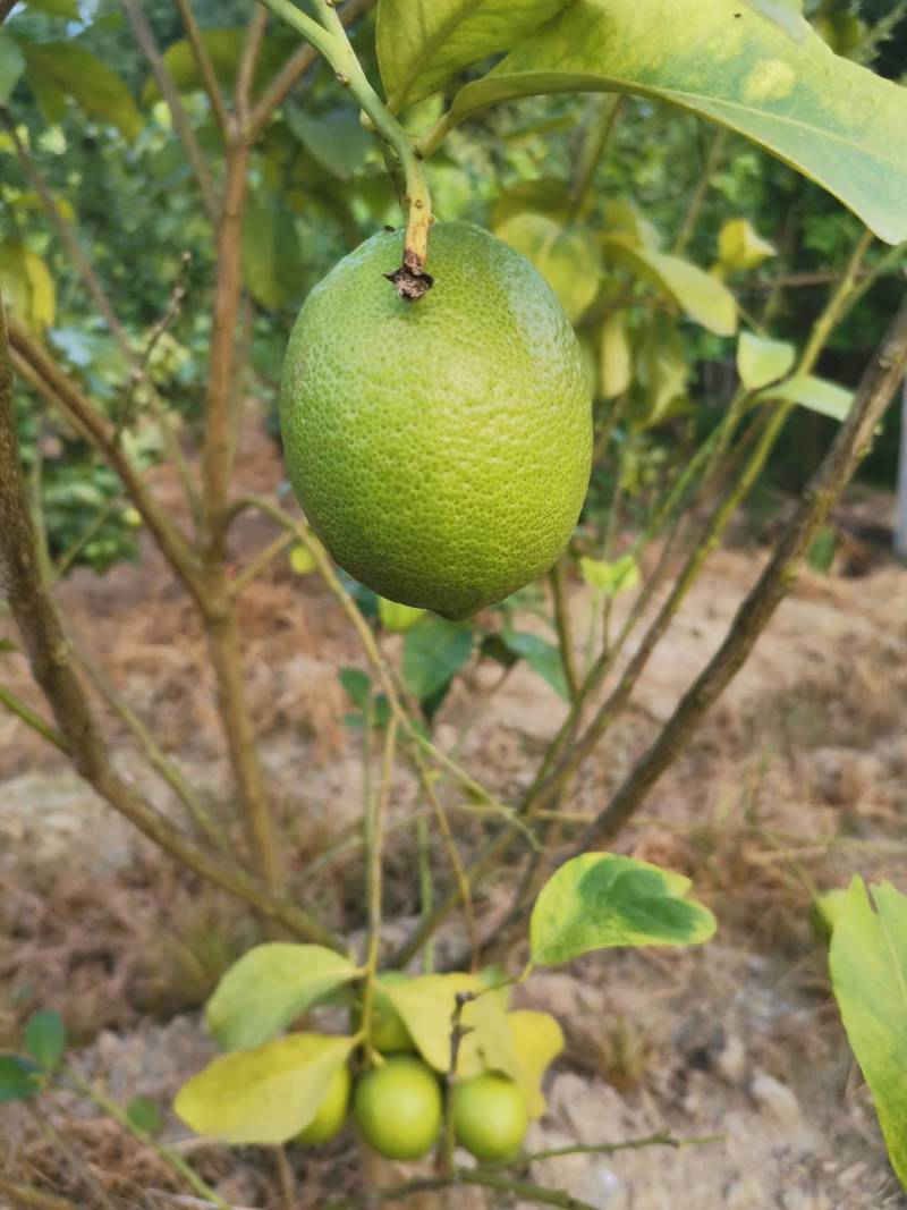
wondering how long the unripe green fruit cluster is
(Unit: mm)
roughly 78 millimetres
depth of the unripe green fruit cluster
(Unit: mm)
roughly 490 millimetres
